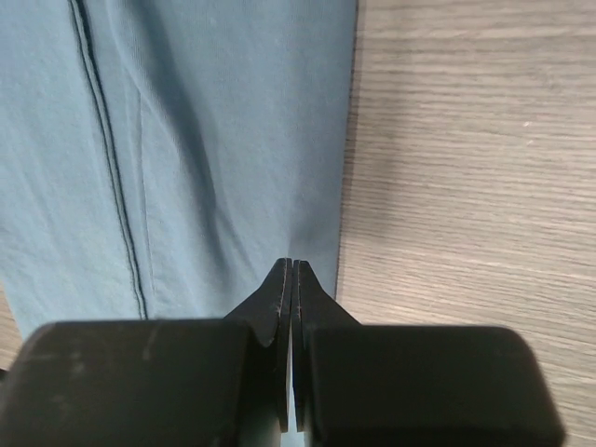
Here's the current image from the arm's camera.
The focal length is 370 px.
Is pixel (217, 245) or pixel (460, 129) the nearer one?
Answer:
pixel (460, 129)
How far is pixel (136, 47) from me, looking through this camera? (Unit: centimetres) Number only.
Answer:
14.5
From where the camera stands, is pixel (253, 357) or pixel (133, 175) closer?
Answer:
pixel (253, 357)
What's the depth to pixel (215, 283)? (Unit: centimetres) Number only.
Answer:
17.9
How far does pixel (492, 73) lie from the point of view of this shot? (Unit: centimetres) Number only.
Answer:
12.1
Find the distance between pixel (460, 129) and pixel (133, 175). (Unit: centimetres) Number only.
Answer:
14.4
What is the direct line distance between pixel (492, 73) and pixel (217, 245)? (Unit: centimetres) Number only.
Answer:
13.0
